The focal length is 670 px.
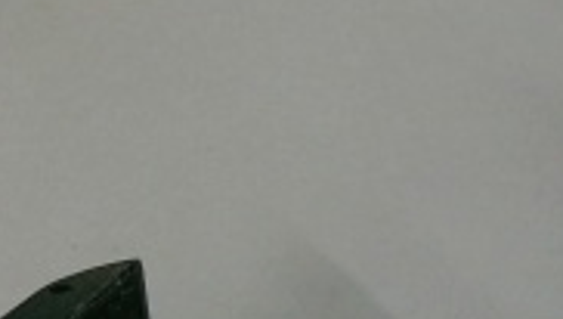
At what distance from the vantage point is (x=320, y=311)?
0.387 feet

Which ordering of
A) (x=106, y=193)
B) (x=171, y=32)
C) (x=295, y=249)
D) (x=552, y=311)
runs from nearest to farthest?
(x=552, y=311) < (x=295, y=249) < (x=106, y=193) < (x=171, y=32)

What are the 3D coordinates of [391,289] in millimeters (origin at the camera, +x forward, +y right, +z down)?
(116, 19, 23)

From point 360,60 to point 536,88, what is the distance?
38 mm

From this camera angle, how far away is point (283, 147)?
141 mm

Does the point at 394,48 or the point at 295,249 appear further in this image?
the point at 394,48

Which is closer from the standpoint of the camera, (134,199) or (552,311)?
(552,311)

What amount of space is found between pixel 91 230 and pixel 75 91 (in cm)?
3.9

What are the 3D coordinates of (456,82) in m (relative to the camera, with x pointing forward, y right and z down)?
(0.137, 0.036, -0.016)

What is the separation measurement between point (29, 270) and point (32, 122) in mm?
38

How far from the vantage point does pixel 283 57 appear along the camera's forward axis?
0.508 feet

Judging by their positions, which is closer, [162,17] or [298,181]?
[298,181]

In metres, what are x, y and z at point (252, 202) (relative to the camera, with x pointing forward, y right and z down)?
(0.135, -0.005, 0.009)

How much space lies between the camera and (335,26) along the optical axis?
15.6 cm

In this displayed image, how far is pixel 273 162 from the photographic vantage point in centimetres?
13.9

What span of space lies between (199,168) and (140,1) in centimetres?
5.6

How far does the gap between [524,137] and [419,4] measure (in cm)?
4.3

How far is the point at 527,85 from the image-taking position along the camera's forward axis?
0.132 m

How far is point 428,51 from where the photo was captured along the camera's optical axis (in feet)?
0.472

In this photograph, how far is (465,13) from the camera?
0.147m

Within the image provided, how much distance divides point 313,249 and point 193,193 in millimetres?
29

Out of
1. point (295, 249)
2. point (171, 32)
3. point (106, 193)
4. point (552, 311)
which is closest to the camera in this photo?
point (552, 311)

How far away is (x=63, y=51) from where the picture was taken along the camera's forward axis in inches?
6.94
